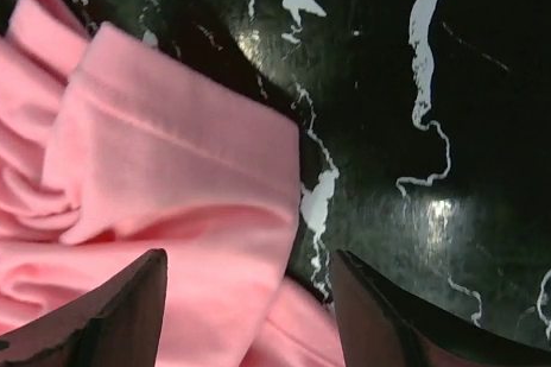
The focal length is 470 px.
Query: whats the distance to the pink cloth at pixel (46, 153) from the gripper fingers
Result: Around 86 mm
